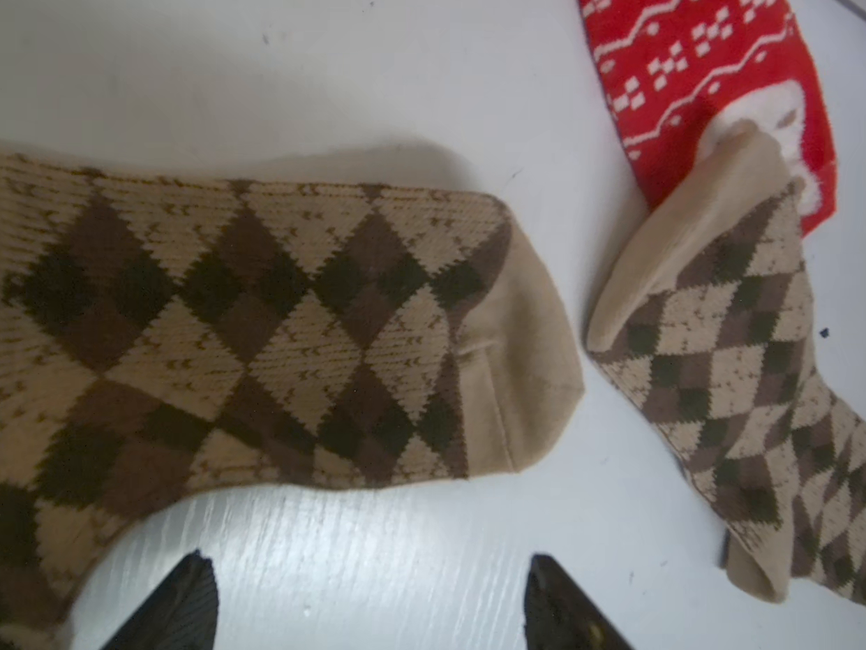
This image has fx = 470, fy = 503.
Sweeping a vertical line from the image's left edge toward its right, would it reach the bent diamond sock @ 834,512 before the red sock @ 700,55? no
Suppose an object were set at the exact midpoint of the red sock @ 700,55 and the bent diamond sock @ 834,512. Would it show up right of the red sock @ 700,55 in the image? yes
With focus locked on the bent diamond sock @ 834,512, does the red sock @ 700,55 sit behind the focus or in front of the focus? in front of the focus
